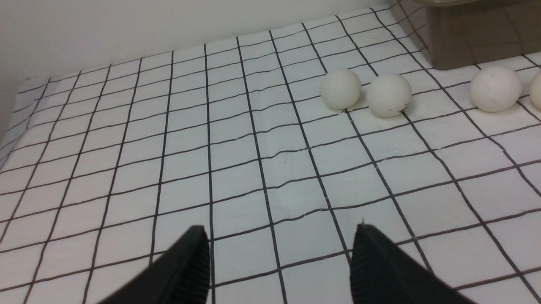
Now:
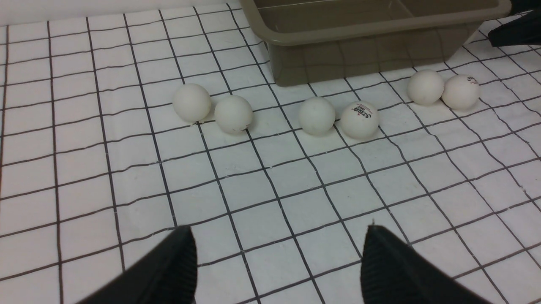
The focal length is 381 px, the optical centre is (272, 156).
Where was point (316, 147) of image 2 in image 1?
[498, 126]
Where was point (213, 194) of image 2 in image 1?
[370, 176]
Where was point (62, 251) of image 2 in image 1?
[214, 229]
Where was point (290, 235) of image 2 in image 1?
[479, 222]
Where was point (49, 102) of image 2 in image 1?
[204, 104]
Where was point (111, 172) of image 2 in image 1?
[261, 158]
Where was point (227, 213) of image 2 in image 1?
[390, 195]
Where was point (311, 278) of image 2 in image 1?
[518, 274]
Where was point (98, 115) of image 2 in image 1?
[247, 111]
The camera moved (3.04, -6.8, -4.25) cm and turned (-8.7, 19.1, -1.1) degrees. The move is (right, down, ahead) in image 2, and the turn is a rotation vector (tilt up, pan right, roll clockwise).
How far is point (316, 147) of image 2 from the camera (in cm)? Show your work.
In image 1: (498, 126)
Lens distortion: small
Without the rotation = (498, 126) rotated by (8.7, -19.1, 1.1) degrees = (354, 76)
Shift in y = 76 - 147 = -71 px
Pixels from centre = 76 - 156 = -80 px
Depth = (focal length * move down - pixels from centre * move ahead) / shift = (381 * (-6.8) - (-80) * (-4.25)) / (-71) = (-2590.8 - 340) / (-71) = -2930.8 / (-71) = 41.3 cm
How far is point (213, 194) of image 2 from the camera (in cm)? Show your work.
In image 1: (370, 176)
Lens distortion: small
Without the rotation = (370, 176) rotated by (8.7, -19.1, 1.1) degrees = (241, 118)
Shift in y = 118 - 194 = -76 px
Pixels from centre = 118 - 156 = -38 px
Depth = (focal length * move down - pixels from centre * move ahead) / shift = (381 * (-6.8) - (-38) * (-4.25)) / (-76) = (-2590.8 - 161.5) / (-76) = -2752.3 / (-76) = 36.2 cm
